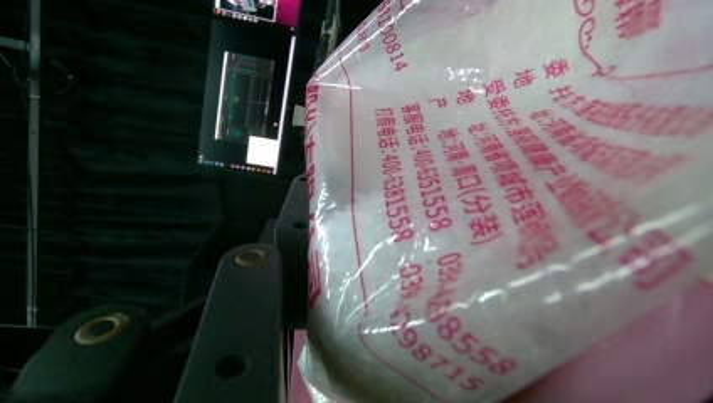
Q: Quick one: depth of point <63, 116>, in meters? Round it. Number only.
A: 2.08
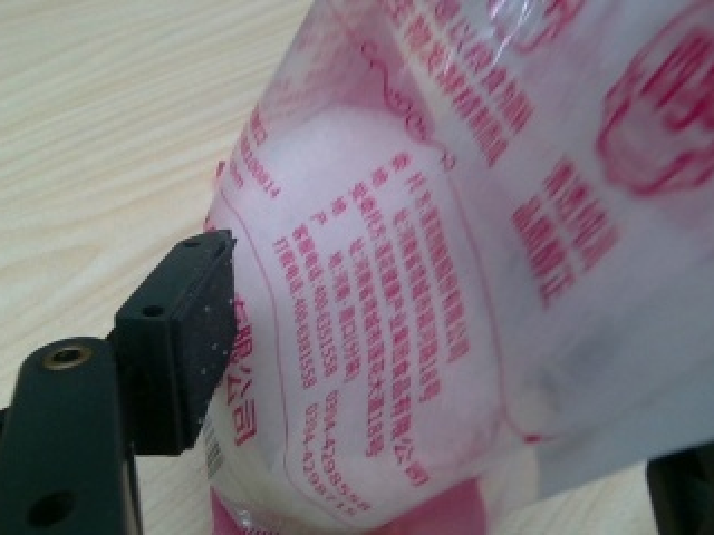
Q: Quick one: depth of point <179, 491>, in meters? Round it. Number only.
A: 0.12
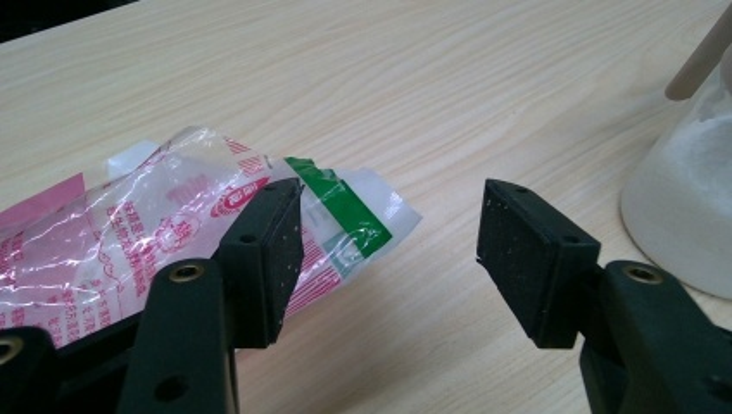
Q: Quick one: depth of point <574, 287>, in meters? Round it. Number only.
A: 0.08
